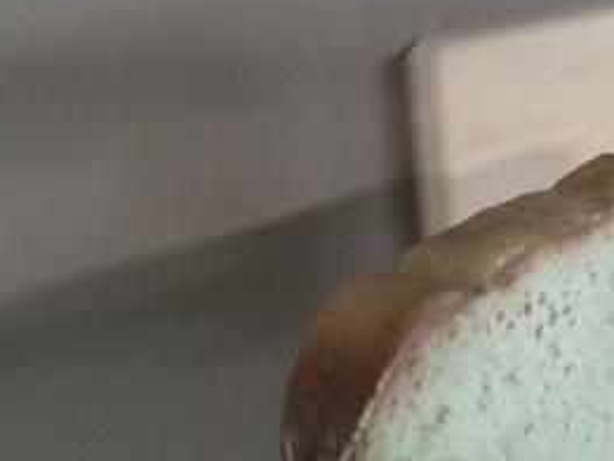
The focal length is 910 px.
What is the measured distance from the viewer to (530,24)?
29.9 cm

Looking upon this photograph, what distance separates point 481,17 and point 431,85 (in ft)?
0.113

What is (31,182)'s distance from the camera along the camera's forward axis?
259 mm

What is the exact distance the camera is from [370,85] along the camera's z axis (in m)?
0.293

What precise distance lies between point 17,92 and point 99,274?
0.187 feet

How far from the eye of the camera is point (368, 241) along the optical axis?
0.307m

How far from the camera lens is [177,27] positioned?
26.3 cm

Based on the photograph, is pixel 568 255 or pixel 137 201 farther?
pixel 137 201

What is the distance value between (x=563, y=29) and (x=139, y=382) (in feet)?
0.590

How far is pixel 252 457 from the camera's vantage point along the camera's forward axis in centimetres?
31.1

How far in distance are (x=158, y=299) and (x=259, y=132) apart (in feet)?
0.195

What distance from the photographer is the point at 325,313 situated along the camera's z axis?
181 mm

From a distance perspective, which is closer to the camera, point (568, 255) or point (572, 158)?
point (568, 255)

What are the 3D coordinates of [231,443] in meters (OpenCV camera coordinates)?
(-0.024, 0.070, 0.306)

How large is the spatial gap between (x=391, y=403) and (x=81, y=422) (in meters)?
0.149

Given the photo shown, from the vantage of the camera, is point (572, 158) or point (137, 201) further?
point (572, 158)

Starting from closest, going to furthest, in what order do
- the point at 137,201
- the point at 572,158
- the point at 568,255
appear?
the point at 568,255 < the point at 137,201 < the point at 572,158

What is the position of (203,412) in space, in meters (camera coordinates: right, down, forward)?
(-0.032, 0.058, 0.299)

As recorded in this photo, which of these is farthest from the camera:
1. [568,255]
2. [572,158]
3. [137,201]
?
[572,158]

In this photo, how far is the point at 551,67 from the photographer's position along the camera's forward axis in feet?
0.991

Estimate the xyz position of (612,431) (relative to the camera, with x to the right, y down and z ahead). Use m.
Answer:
(0.088, 0.058, 0.256)

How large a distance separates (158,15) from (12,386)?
11.4cm

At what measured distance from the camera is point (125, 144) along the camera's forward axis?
266 mm
